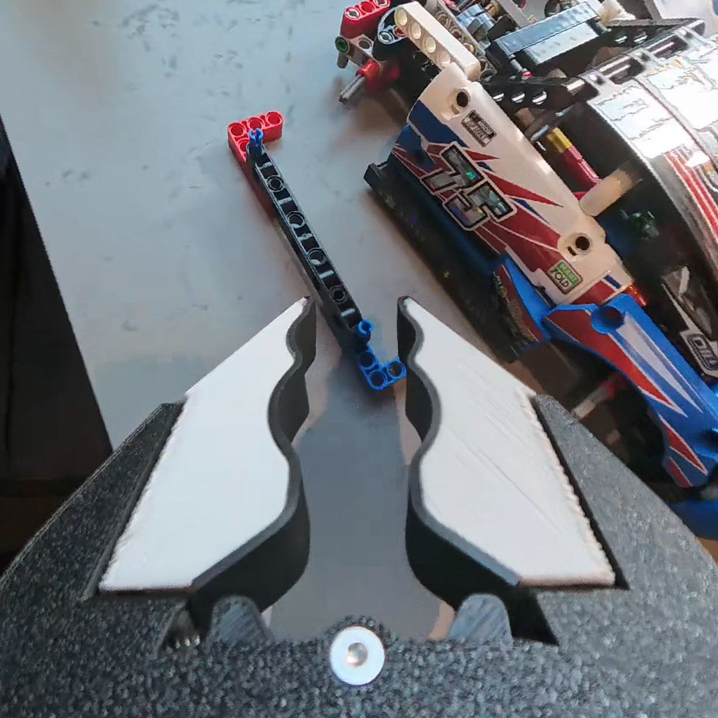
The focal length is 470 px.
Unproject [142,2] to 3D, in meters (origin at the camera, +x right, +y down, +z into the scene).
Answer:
(-0.092, -0.152, 0.199)

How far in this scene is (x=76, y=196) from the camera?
17.2 cm

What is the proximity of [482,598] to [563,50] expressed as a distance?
0.188m

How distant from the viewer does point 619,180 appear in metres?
0.144

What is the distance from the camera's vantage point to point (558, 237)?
0.158 m

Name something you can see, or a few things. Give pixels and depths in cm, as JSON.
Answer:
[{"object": "half-built lego car", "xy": [591, 245], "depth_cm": 15.4}, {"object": "long black beam", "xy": [303, 239], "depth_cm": 17.5}]

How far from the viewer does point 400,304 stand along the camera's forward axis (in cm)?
13.9

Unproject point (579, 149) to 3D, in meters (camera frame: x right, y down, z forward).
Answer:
(0.073, -0.069, 0.154)

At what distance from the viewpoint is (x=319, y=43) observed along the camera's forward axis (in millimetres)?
213

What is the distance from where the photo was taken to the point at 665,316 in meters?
0.148

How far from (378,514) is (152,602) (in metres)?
0.111

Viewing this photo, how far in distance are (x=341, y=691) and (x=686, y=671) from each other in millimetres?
40

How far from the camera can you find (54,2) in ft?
0.626

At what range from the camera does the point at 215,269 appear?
0.176 meters

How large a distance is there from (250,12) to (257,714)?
25.3 centimetres
